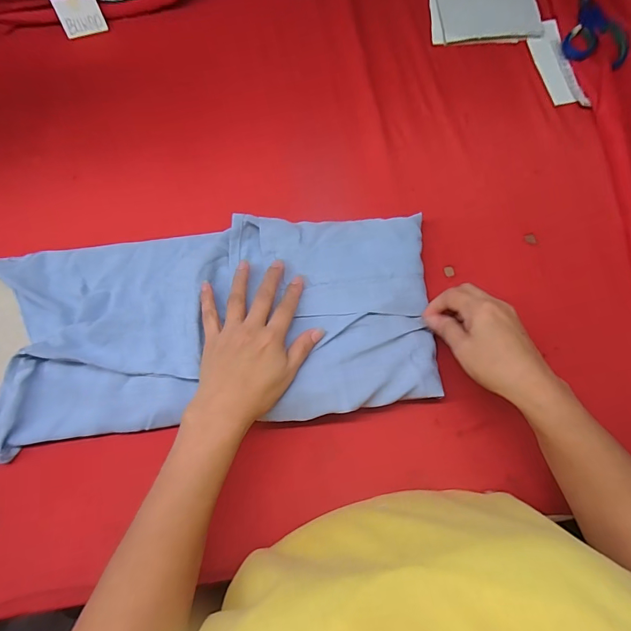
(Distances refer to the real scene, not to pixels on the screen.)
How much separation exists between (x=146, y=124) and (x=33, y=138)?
0.438 feet

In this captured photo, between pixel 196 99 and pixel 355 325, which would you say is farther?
pixel 196 99

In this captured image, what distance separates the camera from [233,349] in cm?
34.6

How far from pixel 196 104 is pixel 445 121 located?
306 millimetres

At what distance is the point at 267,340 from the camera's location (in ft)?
1.153

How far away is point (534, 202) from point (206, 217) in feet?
1.241

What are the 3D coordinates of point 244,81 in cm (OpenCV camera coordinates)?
(-8.9, -29.5, 49.7)

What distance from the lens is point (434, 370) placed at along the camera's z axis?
1.255ft

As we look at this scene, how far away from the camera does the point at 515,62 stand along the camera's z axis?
1.642 ft

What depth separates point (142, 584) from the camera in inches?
10.54

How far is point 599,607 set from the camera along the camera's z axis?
0.173 m

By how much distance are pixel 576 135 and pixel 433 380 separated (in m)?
0.351

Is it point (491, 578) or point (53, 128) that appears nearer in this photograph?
point (491, 578)

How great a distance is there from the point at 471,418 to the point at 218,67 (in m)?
0.513

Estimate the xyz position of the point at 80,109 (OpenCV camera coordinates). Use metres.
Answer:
(-0.290, -0.253, 0.484)

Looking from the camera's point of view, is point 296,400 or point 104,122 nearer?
point 296,400

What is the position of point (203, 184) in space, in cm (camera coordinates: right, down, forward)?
(-13.5, -15.7, 47.1)

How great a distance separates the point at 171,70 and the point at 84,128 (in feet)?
0.423

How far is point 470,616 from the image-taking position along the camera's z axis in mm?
181

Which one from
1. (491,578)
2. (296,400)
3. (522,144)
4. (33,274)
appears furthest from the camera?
(522,144)

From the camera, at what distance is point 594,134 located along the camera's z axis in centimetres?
46.5

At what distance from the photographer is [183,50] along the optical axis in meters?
0.503

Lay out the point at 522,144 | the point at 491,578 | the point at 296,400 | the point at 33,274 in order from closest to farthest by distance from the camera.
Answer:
the point at 491,578 → the point at 296,400 → the point at 33,274 → the point at 522,144
